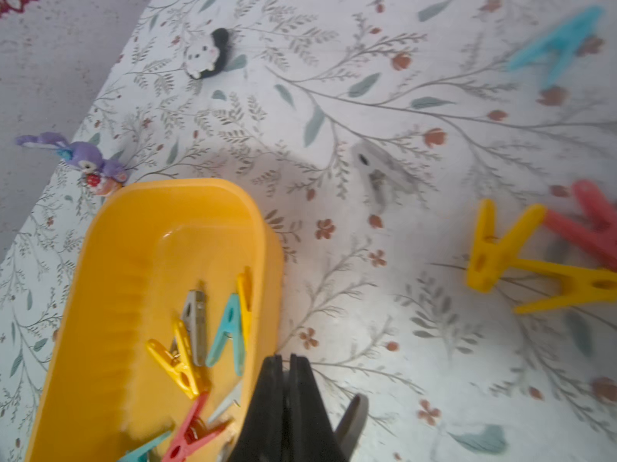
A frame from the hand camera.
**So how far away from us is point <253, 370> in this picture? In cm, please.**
about 14.0 centimeters

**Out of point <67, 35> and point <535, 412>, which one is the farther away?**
point <67, 35>

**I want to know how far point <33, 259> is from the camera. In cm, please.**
about 30.7 centimeters

